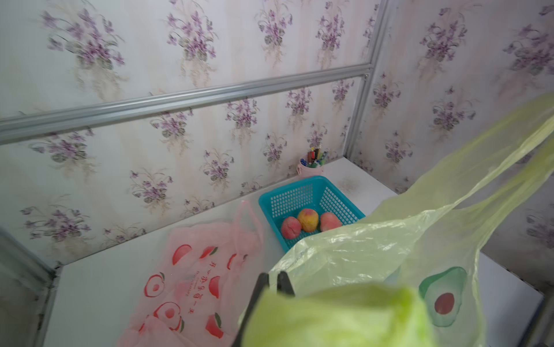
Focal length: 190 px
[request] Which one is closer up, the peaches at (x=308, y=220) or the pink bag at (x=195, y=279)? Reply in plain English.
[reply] Of the peaches at (x=308, y=220) and the pink bag at (x=195, y=279), nearest the camera position is the pink bag.
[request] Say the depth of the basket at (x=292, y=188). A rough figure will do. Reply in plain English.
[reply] The distance from the camera to the basket at (x=292, y=188) is 66 cm.
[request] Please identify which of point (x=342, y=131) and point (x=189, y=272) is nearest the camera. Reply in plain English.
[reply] Between point (x=342, y=131) and point (x=189, y=272), the one more in the foreground is point (x=189, y=272).
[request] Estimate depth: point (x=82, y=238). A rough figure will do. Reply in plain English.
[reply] Point (x=82, y=238) is at a depth of 55 cm.
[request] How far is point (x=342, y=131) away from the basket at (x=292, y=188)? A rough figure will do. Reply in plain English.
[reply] Point (x=342, y=131) and the basket at (x=292, y=188) sit about 46 cm from each other.
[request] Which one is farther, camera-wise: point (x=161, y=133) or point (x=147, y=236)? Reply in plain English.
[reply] Checking point (x=161, y=133) against point (x=147, y=236), the farther from the camera turns out to be point (x=147, y=236).
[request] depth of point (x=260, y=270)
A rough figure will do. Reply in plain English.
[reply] Seen from the camera, point (x=260, y=270) lies at a depth of 55 cm.
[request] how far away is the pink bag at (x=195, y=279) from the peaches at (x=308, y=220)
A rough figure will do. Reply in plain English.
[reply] Taking depth into account, the peaches at (x=308, y=220) and the pink bag at (x=195, y=279) are 35 cm apart.
